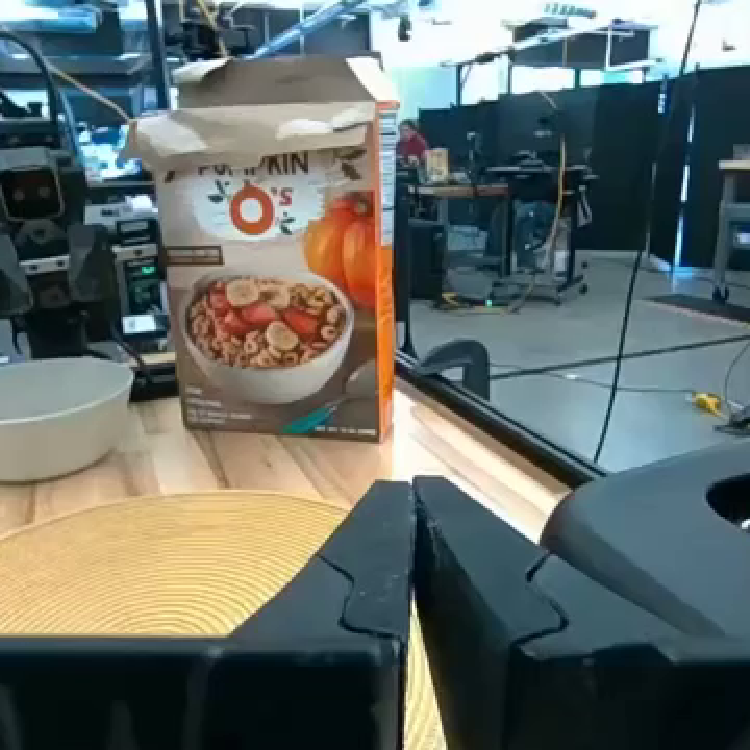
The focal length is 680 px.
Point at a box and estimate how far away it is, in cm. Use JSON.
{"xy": [267, 157], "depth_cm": 52.4}
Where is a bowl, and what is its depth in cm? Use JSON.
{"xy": [59, 423], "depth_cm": 52.6}
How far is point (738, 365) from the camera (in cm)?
348.3
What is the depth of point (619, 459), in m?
2.472
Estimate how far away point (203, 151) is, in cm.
52.4
